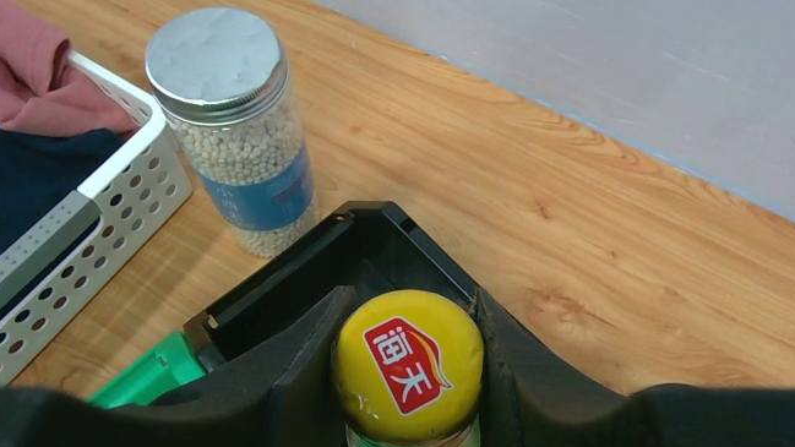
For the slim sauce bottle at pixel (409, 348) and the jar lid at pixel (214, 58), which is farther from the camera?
the jar lid

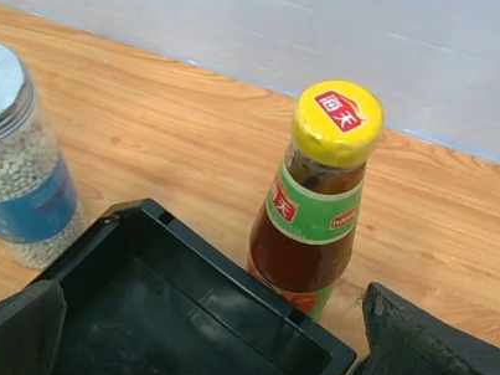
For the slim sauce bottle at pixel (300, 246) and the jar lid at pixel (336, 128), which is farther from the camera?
the slim sauce bottle

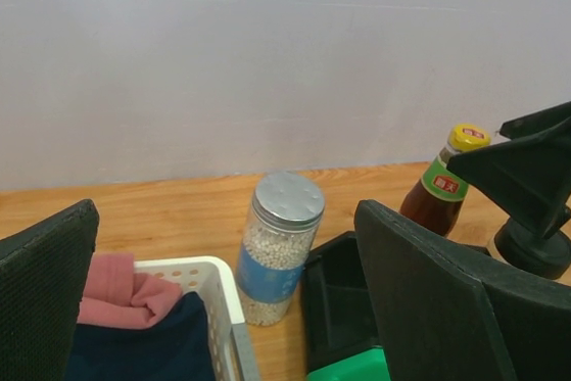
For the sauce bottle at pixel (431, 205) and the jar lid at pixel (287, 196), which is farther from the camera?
the sauce bottle

